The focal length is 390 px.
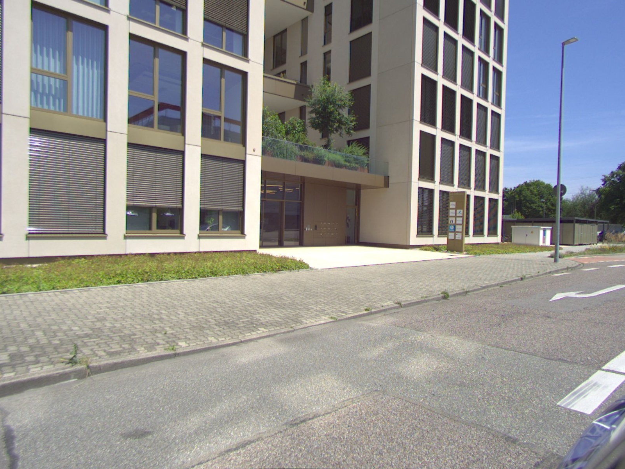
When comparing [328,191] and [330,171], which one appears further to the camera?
[328,191]

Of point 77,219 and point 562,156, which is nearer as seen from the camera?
point 77,219

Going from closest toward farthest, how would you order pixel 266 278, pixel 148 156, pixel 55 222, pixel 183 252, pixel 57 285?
pixel 57 285, pixel 266 278, pixel 55 222, pixel 148 156, pixel 183 252

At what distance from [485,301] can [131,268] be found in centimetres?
832

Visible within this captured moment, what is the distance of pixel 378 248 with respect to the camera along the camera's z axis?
926 inches

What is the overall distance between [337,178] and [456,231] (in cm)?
813

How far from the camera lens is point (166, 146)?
13615 millimetres

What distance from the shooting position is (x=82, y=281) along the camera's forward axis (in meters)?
8.40

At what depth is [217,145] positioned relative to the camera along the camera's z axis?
49.4 ft

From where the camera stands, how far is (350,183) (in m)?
28.1

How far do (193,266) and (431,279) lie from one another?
6.94 m

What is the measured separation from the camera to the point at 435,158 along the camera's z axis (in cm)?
2647

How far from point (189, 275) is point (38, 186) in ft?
18.3

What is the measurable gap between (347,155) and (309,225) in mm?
5158

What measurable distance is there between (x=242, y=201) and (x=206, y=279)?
6528mm

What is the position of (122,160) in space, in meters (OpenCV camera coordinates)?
(-6.31, -2.35, 12.51)

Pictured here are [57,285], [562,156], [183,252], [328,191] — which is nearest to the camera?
[57,285]

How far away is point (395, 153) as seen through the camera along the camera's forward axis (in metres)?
25.4

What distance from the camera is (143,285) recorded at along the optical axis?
883cm

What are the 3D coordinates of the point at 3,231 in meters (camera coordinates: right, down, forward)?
(-8.61, -0.07, 10.40)

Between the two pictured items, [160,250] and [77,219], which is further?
[160,250]

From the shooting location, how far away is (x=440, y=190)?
26846 mm

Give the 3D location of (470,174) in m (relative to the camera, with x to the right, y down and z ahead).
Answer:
(12.01, -4.44, 30.16)
